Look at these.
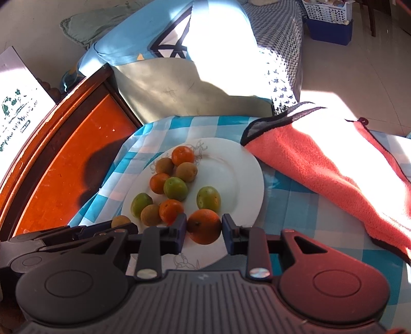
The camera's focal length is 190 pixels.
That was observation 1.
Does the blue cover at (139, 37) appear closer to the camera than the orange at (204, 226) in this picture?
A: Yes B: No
B: No
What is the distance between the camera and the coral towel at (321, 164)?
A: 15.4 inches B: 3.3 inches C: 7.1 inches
C: 7.1 inches
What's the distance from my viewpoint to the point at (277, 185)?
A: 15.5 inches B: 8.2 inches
B: 8.2 inches
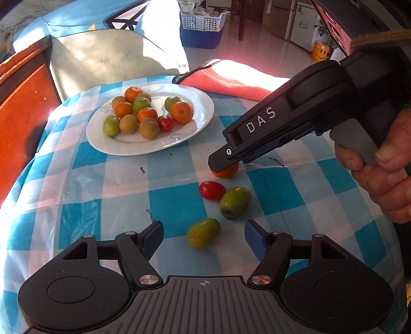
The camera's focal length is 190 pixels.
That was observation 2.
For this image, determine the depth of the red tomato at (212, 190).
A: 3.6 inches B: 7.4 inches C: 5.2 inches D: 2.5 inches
B: 7.4 inches
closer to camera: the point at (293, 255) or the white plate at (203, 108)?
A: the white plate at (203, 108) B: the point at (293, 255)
B: the point at (293, 255)
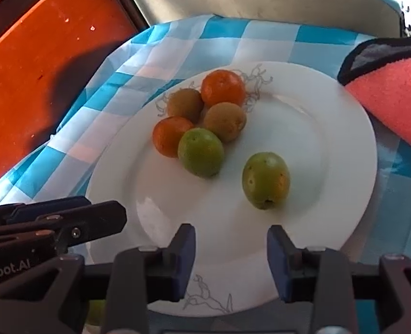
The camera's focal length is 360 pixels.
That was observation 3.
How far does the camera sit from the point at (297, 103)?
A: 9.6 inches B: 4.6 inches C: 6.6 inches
A: 9.6 inches
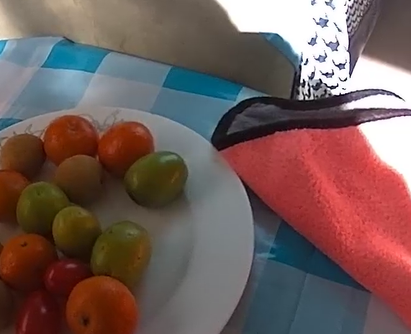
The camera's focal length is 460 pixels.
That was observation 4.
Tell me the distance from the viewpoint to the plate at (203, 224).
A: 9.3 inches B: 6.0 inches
A: 9.3 inches
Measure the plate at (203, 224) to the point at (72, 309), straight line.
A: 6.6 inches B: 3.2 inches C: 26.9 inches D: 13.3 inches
B: 3.2 inches
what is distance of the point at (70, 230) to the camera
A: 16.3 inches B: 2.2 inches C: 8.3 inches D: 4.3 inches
C: 8.3 inches
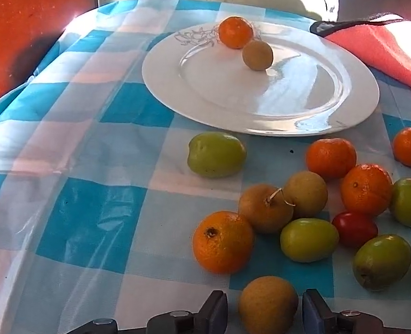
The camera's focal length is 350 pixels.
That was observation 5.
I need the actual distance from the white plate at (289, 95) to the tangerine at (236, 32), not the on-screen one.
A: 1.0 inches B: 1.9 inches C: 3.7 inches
C: 3.7 inches
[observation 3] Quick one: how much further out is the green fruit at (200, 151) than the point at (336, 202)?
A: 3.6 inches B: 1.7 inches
B: 1.7 inches
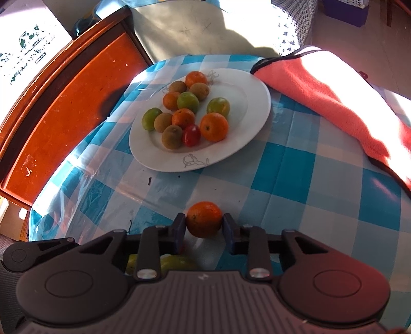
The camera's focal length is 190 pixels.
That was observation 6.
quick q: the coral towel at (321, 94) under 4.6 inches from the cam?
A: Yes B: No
B: No
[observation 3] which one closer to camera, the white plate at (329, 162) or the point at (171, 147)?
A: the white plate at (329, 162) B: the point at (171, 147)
A: the white plate at (329, 162)
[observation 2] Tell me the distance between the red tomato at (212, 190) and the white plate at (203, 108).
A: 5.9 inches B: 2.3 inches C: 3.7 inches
A: 5.9 inches
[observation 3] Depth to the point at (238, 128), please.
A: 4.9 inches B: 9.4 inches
B: 9.4 inches
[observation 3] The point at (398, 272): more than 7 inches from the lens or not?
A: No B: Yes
A: No
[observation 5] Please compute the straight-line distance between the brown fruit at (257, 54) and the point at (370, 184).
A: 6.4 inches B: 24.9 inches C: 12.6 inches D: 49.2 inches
A: 6.4 inches
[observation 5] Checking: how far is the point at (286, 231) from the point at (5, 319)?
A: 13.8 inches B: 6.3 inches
B: 6.3 inches
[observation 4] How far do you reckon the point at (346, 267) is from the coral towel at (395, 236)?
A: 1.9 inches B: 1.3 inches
B: 1.3 inches
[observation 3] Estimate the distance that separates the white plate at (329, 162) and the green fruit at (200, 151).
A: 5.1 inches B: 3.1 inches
B: 3.1 inches
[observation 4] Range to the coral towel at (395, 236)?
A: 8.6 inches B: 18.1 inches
A: 8.6 inches
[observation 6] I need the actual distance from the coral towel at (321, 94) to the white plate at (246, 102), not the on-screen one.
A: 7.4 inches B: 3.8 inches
B: 3.8 inches
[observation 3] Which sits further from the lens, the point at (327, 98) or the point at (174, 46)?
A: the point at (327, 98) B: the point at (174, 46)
B: the point at (174, 46)
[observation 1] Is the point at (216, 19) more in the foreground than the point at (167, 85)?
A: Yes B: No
A: Yes
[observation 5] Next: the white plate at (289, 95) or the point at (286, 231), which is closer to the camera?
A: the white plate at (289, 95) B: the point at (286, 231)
B: the point at (286, 231)
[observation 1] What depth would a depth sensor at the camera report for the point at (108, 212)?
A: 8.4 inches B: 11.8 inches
B: 11.8 inches
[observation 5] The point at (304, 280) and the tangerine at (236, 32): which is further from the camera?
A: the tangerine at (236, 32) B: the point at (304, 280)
A: the tangerine at (236, 32)
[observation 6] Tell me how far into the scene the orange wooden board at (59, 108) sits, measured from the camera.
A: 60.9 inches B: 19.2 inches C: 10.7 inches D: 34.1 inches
C: 10.7 inches
